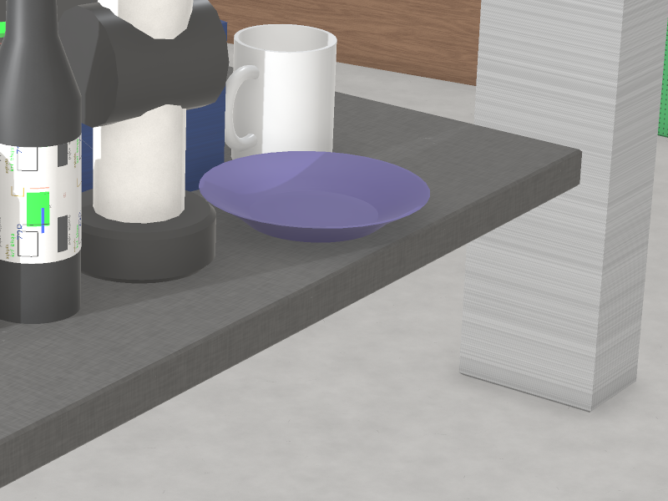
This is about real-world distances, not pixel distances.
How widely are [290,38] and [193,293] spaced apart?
32.7 centimetres

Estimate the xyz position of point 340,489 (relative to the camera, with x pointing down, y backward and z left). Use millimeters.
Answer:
(282, -3026, -7)

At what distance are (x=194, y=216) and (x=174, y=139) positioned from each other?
55mm

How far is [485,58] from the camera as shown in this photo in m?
3.197

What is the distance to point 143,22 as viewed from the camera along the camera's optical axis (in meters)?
1.606

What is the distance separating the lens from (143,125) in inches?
64.34

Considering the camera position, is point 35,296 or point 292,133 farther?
point 292,133

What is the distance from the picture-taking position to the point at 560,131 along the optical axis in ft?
10.380

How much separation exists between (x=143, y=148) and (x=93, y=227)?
0.061 meters

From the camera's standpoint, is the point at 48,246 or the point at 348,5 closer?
the point at 48,246

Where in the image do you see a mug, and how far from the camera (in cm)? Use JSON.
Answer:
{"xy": [280, 90], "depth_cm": 184.4}

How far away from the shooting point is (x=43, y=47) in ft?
5.039

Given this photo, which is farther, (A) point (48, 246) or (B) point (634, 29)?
(B) point (634, 29)

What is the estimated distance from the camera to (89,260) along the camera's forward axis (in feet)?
5.422

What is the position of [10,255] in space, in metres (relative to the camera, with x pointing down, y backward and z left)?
(0.003, -1.569, 0.198)

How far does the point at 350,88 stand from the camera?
4.526 m

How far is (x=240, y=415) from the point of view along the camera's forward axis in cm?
321.2

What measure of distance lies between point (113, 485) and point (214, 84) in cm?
143.1
